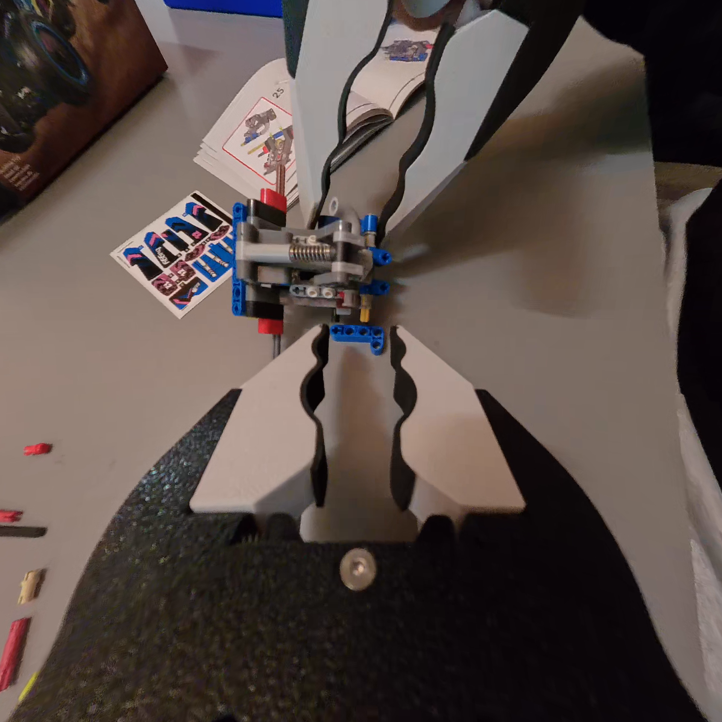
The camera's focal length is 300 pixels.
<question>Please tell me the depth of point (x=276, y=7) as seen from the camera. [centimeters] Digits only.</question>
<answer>32.1</answer>
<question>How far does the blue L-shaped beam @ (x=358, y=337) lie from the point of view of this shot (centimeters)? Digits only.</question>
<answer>16.9</answer>
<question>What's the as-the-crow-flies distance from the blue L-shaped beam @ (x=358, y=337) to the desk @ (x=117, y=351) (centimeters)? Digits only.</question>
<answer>15.1</answer>
